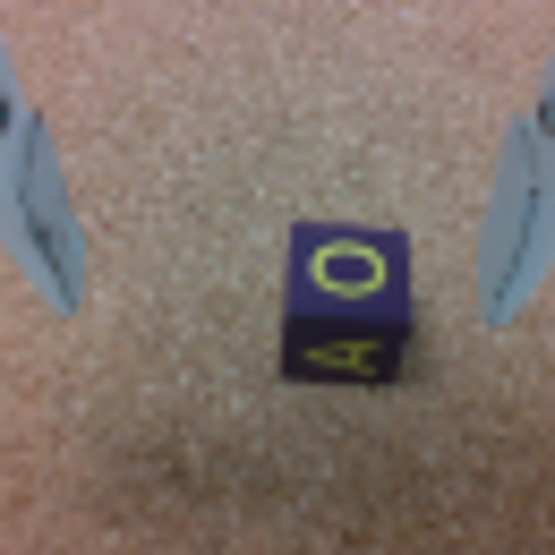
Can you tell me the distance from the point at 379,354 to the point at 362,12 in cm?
19.1

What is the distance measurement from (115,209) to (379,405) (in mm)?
113

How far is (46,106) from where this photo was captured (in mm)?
338

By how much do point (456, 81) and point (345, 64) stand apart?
0.046m

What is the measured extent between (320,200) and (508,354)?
3.36 inches

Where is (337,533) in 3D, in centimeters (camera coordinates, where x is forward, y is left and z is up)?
(24.2, -1.6, -6.9)

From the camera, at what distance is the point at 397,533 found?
0.243 metres

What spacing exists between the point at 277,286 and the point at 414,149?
8.6 cm

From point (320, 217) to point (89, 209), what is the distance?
79 millimetres

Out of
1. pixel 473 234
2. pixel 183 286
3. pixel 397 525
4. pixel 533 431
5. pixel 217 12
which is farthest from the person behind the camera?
pixel 217 12

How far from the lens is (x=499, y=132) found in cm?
34.8

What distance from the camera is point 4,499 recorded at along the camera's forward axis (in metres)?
0.242

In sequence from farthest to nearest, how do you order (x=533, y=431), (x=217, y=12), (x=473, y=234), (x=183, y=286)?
(x=217, y=12) → (x=473, y=234) → (x=183, y=286) → (x=533, y=431)

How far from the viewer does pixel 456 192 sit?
0.326 metres

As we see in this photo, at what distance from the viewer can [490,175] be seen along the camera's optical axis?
334mm

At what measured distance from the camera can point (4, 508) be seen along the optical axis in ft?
0.789

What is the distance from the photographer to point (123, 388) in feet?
0.870

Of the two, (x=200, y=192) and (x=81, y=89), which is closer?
(x=200, y=192)

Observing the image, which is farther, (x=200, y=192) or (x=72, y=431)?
(x=200, y=192)

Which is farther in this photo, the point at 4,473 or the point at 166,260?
the point at 166,260

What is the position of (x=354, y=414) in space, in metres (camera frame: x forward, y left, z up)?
(0.265, -0.023, -0.040)

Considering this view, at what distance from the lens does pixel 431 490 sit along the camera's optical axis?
0.827 feet

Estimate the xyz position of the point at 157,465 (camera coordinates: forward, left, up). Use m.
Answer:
(0.251, 0.033, -0.052)
